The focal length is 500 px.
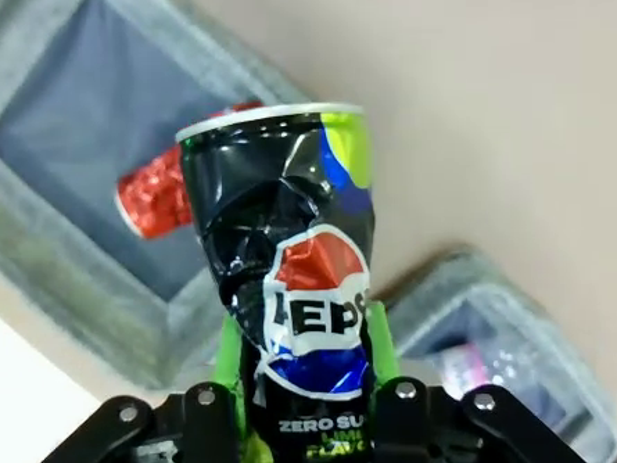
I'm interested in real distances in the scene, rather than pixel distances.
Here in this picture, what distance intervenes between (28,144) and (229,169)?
1.062 feet

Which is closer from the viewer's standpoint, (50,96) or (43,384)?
(50,96)

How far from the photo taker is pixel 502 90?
36.7 cm

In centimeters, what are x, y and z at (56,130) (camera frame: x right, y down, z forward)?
(-19.4, -7.7, 35.7)

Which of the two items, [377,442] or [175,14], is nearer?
[377,442]

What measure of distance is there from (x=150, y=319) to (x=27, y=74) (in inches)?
8.76

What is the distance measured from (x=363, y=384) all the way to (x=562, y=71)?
35.2cm

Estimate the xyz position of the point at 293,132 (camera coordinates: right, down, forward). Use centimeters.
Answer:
(-0.3, -2.2, 11.0)

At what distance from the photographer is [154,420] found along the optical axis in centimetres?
10.1

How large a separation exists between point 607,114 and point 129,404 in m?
0.42

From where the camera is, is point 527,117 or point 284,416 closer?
point 284,416

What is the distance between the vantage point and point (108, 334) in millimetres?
371

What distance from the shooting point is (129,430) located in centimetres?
9.5

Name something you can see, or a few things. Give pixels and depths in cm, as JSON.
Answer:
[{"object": "dark printed can", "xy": [287, 312], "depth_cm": 11.2}]

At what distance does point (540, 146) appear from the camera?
38.1cm

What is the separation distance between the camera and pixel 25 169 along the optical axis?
0.36 metres

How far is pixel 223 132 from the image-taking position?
0.11 meters

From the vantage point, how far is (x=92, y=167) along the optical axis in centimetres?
36.8
